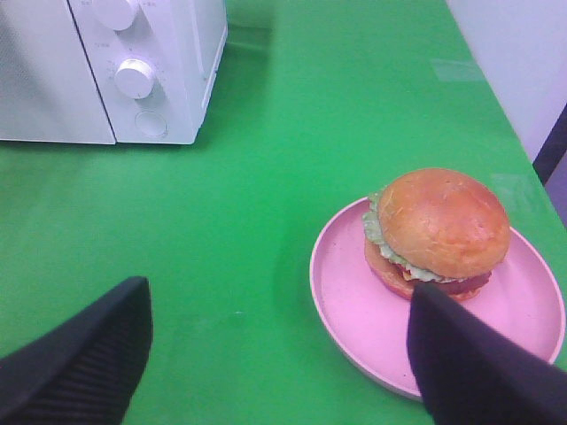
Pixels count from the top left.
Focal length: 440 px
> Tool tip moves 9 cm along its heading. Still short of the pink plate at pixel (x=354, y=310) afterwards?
yes
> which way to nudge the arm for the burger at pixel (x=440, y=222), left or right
right
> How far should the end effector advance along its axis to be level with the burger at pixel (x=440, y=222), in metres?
0.208
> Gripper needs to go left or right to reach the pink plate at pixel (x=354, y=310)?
right
